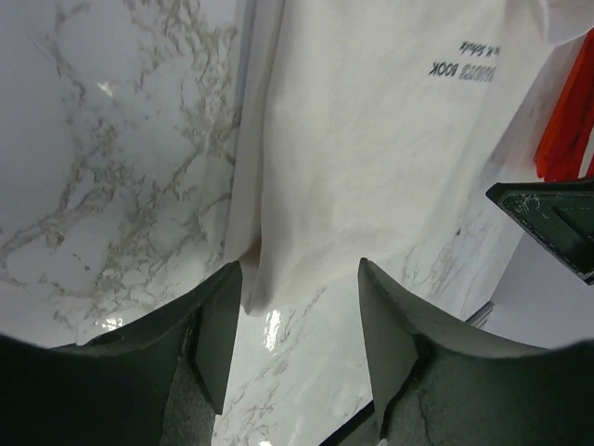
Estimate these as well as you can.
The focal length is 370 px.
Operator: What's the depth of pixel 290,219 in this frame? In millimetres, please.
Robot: ~155mm.
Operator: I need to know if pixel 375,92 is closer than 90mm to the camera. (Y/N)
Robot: N.
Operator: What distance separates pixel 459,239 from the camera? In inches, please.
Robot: ~15.9in.
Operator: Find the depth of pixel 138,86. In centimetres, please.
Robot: ~11.1cm.
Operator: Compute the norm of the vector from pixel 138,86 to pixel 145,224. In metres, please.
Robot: ~0.048m.
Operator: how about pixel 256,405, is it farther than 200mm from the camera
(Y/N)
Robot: Y.
